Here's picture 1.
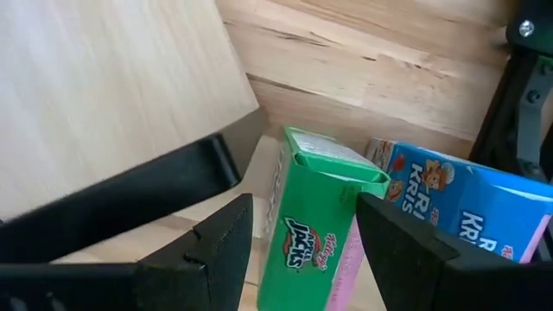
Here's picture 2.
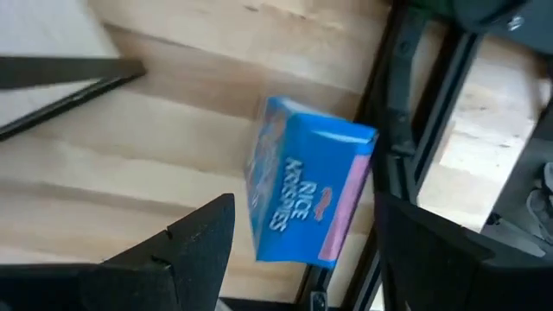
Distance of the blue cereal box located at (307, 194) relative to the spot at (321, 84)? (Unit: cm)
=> 14.0
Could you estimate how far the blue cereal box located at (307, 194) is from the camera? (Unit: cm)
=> 12.2
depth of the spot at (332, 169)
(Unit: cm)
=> 11.9
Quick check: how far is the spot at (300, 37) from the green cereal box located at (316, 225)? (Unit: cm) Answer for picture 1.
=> 16.2
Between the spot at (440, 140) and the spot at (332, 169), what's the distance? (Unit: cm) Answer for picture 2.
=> 20.1
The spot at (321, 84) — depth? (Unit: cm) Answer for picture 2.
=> 23.6
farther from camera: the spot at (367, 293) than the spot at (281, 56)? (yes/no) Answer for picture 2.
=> yes
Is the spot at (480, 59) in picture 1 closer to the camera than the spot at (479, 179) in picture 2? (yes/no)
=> yes
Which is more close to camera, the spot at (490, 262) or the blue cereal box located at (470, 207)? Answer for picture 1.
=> spot at (490, 262)
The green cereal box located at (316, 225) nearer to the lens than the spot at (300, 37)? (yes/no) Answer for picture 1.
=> yes
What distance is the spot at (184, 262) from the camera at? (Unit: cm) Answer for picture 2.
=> 6.2
